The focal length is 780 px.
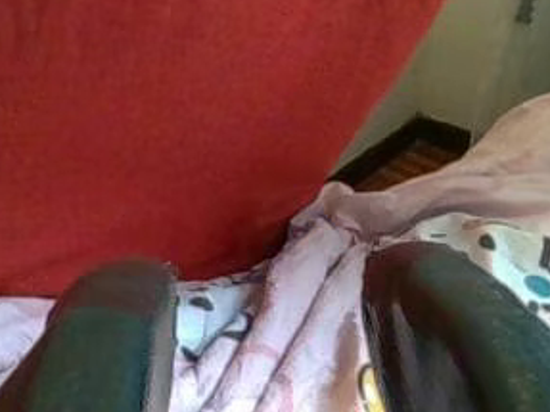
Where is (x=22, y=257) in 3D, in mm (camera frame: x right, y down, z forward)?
(-179, 37, 525)

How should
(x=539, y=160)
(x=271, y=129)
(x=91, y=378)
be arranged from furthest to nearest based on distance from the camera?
(x=539, y=160)
(x=271, y=129)
(x=91, y=378)

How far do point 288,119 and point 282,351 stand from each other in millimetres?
190

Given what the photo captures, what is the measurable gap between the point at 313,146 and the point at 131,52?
0.298 metres

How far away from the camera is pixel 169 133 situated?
1.726 ft

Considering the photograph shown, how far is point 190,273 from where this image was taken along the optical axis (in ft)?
2.424

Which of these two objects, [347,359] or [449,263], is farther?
[347,359]

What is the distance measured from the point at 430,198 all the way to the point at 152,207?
36.6cm

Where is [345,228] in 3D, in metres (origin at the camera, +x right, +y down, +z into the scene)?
(0.074, 0.026, 0.830)

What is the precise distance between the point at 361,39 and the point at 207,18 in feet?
0.604

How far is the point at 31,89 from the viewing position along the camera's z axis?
1.315ft

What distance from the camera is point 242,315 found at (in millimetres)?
651

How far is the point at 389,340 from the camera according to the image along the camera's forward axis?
92mm

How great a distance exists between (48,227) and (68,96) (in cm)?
12.5

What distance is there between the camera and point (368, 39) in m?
0.615

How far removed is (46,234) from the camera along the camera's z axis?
0.524 metres

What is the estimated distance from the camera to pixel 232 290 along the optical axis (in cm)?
68.8

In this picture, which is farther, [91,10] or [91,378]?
[91,10]

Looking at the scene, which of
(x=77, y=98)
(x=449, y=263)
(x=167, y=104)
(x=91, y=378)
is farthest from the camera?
(x=167, y=104)

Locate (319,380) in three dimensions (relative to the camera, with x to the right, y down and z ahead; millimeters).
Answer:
(34, 142, 617)

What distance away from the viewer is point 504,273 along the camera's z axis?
0.750m

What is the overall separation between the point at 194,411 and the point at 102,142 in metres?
0.200
